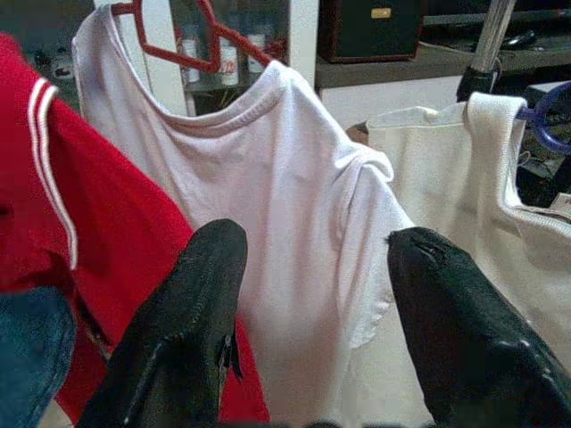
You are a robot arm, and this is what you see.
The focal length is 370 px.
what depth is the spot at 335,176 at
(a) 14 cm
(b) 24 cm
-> (b) 24 cm
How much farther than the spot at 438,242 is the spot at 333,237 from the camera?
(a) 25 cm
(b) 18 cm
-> (b) 18 cm
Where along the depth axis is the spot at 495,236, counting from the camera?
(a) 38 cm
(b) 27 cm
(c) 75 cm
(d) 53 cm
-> (b) 27 cm
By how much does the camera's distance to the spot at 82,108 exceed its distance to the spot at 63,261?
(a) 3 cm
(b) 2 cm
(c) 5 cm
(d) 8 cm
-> (d) 8 cm
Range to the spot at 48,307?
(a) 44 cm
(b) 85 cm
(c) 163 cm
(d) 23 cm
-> (d) 23 cm
